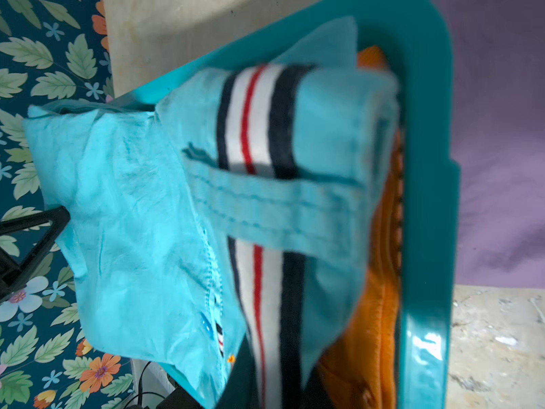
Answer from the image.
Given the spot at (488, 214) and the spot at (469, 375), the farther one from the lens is the spot at (469, 375).
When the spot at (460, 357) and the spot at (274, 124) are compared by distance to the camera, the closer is the spot at (274, 124).
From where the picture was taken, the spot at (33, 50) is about 0.382 m away.
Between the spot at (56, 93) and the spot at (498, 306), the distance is 0.674 m.
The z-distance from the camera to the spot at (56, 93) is 0.418 m.
